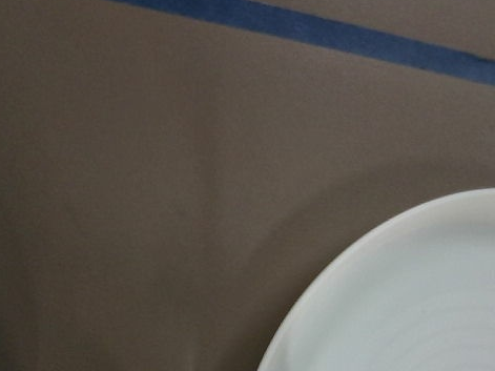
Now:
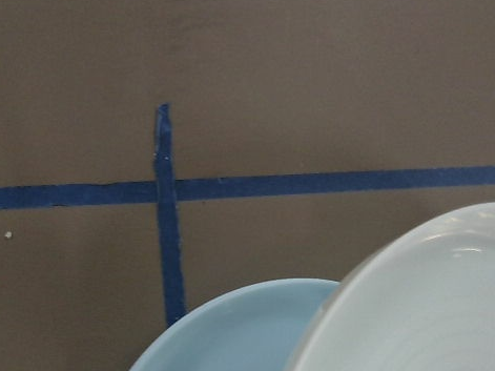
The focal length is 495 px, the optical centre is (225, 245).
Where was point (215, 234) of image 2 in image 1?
out of view
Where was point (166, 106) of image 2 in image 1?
out of view
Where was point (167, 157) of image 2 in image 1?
out of view
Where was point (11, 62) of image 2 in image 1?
out of view
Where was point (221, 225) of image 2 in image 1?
out of view
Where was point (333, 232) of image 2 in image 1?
out of view
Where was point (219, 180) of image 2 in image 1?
out of view
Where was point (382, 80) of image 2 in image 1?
out of view
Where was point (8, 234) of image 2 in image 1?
out of view
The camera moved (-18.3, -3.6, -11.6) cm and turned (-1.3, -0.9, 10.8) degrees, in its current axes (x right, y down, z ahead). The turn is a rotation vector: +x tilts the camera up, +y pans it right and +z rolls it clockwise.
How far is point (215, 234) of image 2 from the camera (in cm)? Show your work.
Same point in image 1: out of view, so can't triangulate
Estimated depth ≈ 23.1 cm
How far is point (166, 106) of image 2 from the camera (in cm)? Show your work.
Same point in image 1: out of view, so can't triangulate
Estimated depth ≈ 22.7 cm
